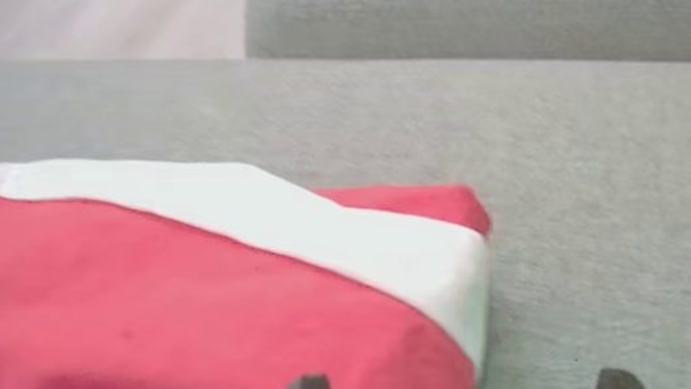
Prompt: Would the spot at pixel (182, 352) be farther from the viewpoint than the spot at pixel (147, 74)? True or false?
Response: False

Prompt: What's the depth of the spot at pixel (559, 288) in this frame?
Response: 175 mm

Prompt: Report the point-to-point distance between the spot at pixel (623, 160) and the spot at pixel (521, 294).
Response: 68 mm

